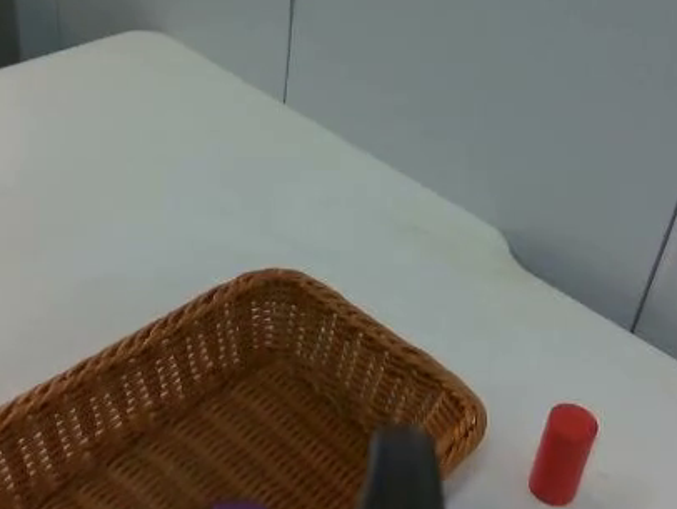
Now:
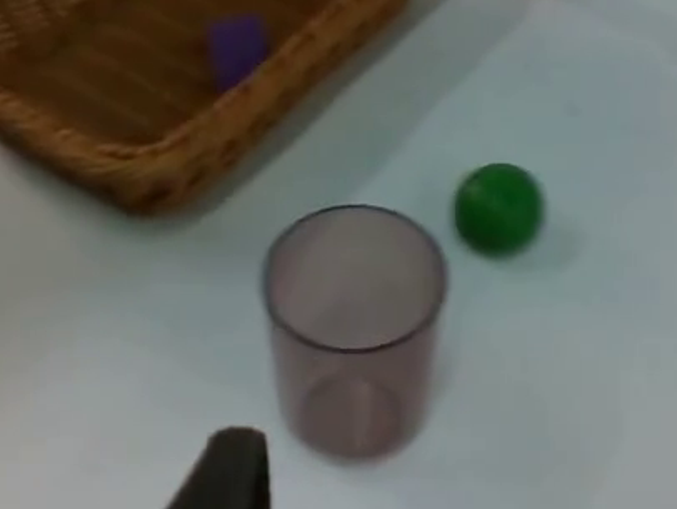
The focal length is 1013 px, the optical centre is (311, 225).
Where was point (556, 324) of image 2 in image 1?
out of view
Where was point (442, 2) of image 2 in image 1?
[450, 500]
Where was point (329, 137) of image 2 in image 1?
out of view
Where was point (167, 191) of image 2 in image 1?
out of view
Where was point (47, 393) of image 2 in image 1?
out of view
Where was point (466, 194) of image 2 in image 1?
out of view
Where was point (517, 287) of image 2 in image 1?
out of view
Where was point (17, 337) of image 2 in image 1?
out of view
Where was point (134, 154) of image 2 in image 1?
out of view
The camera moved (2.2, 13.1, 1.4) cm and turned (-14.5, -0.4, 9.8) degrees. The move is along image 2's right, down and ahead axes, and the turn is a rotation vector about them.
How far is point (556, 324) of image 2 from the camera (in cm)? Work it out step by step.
Same point in image 1: out of view, so can't triangulate
Depth by eye: about 47.4 cm
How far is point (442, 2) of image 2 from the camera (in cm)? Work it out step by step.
Same point in image 1: (450, 500)
Lens distortion: small
Corrected for the turn = (450, 500) rotated by (14.5, 0.4, -9.8) degrees = (475, 211)
Parallax in y = 211 - 2 = 209 px
Pixels from centre = 211 - 225 = -14 px
Depth = (focal length * move down - pixels from centre * move ahead) / parallax = (1013 * 13.1 - (-14) * 1.4) / 209 = (13270.3 - (-19.6)) / 209 = 13289.9 / 209 = 63.6 cm
